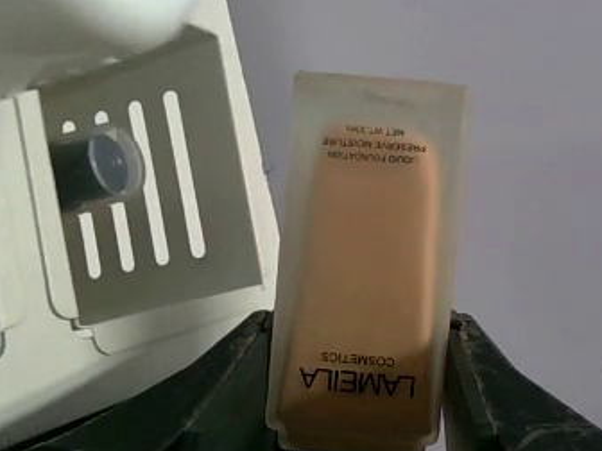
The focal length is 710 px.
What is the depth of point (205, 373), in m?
0.106
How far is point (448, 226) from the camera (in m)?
0.127
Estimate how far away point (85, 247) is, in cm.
21.8
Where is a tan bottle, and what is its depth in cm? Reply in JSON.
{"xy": [361, 323], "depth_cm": 12.3}
